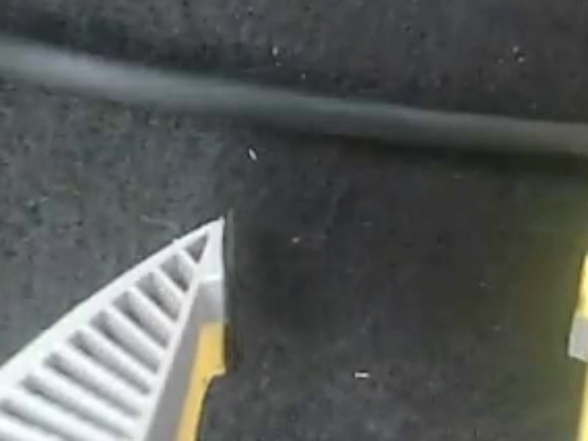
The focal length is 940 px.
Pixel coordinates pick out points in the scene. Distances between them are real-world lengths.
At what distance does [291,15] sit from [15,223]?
0.048 m

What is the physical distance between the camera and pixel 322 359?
5.50 inches

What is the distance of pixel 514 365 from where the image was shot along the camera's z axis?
5.54 inches

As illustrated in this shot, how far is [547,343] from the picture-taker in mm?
140

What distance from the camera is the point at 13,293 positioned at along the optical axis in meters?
0.135

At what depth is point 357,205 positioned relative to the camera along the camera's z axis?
0.436 ft

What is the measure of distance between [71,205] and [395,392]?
0.178ft

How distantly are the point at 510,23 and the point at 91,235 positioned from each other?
65 mm

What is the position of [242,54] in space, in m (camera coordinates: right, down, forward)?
(-0.007, -0.023, 0.126)

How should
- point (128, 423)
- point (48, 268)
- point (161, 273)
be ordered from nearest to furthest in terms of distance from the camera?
point (128, 423) → point (161, 273) → point (48, 268)

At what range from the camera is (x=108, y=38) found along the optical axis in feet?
0.412

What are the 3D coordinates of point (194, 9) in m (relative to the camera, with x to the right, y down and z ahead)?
(-0.013, -0.028, 0.124)

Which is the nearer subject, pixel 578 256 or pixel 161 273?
pixel 161 273

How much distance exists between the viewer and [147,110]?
5.05 inches

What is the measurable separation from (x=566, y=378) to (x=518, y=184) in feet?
0.101

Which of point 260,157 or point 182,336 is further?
point 260,157

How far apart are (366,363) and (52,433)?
0.060 metres

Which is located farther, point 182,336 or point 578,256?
point 578,256

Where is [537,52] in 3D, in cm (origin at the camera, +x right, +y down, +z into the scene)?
(3.4, -2.3, 12.7)

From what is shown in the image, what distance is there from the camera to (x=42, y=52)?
126 mm

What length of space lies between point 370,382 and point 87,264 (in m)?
0.044

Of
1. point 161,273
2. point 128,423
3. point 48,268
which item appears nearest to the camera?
point 128,423

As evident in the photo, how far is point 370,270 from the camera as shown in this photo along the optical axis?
0.136 m
